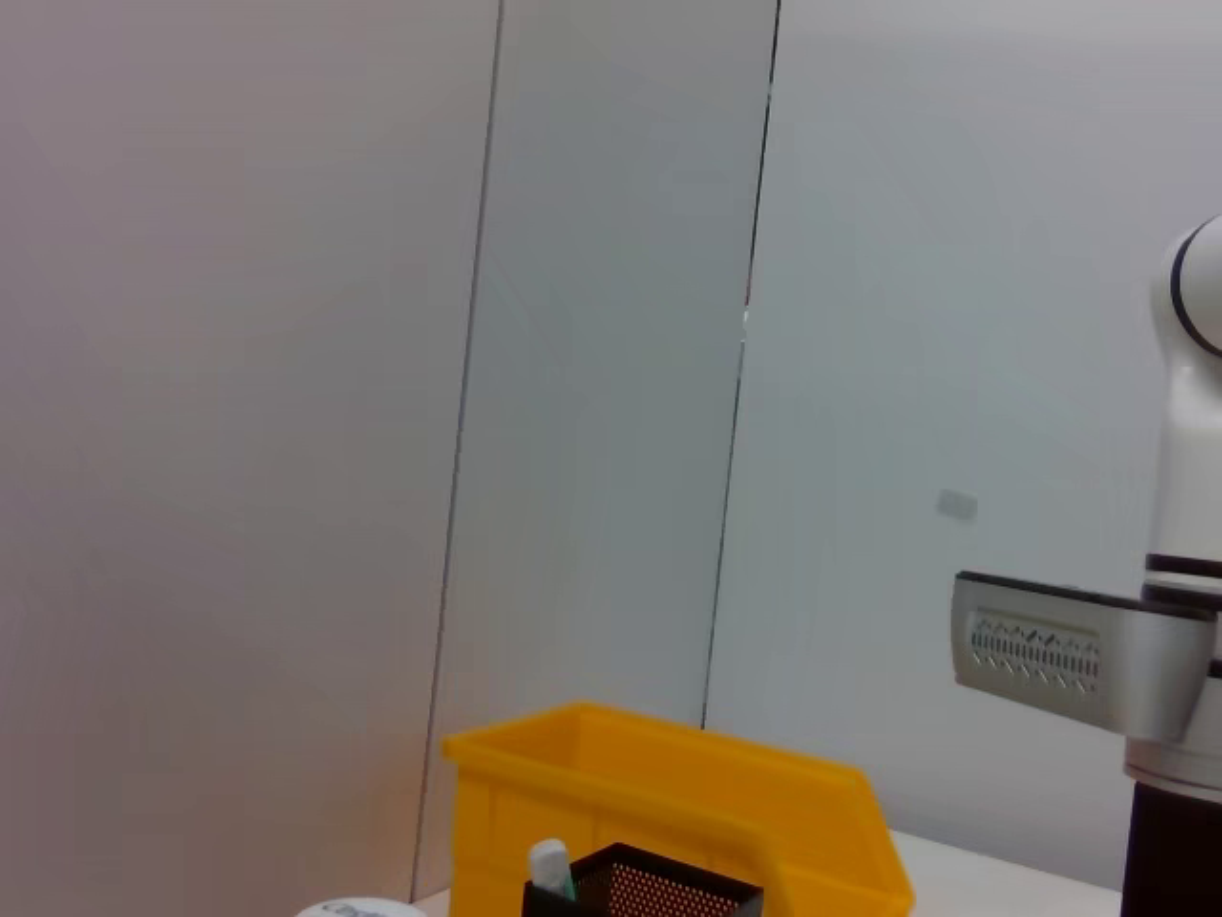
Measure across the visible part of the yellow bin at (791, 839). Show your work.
Actual size ~ 22.5 cm
Edge pixels: (455, 810), (879, 810)
Size in the image = 879 - 455 = 424 px
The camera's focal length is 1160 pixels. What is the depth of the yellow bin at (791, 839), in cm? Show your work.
Distance from the camera = focal length * actual size / size in the image = 1160 * 22.5 / 424 = 61.6 cm
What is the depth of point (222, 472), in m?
0.530
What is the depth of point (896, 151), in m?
1.004
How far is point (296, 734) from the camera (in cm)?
59.4
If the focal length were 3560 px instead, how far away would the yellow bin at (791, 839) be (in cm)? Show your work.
Distance from the camera = focal length * actual size / size in the image = 3560 * 22.5 / 424 = 188.9 cm
